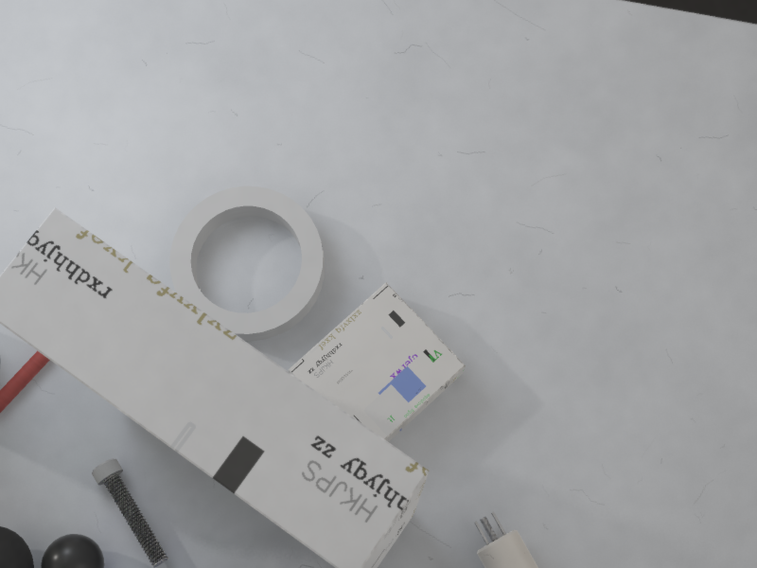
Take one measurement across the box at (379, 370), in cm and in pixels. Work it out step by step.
Real size ≈ 7.9 cm
Endpoints: (338, 326), (418, 413)
Size in pixels = √((418 − 338)² + (413 − 326)²) = 118 px
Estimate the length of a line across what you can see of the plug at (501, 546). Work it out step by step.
Real size ≈ 2.8 cm
Endpoints: (481, 559), (519, 537)
Size in pixels = √((519 − 481)² + (559 − 537)²) = 44 px
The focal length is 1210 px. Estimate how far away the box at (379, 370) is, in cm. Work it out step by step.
Distance = focal length × real size / size in pixels = 1210 × 7.9 / 118 = 81.0 cm
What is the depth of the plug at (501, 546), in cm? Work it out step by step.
Distance = focal length × real size / size in pixels = 1210 × 2.8 / 44 = 77.0 cm
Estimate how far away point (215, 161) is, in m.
0.872
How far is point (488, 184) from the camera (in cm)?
86.6
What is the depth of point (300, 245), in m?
0.831
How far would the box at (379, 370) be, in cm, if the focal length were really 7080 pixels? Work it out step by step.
Distance = focal length × real size / size in pixels = 7080 × 7.9 / 118 = 474.0 cm
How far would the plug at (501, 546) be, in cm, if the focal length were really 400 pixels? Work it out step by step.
Distance = focal length × real size / size in pixels = 400 × 2.8 / 44 = 25.5 cm
